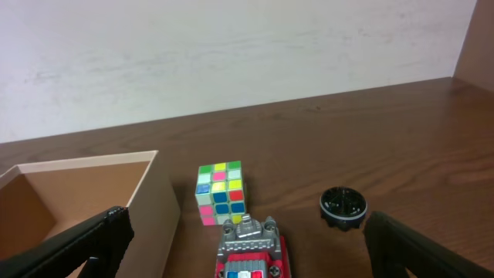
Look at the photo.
(1) How far forward, along the gripper's axis, is the multicoloured cube seen at (220,192) from the tips of the jaws? A rough figure will do. Say it as you would aloud.
Solution: Sixteen centimetres
(2) What's the horizontal offset of the multicoloured cube seen at (220,192) from the tool tip in this view? A rough figure will do. Say it as you would aloud.
Solution: Three centimetres left
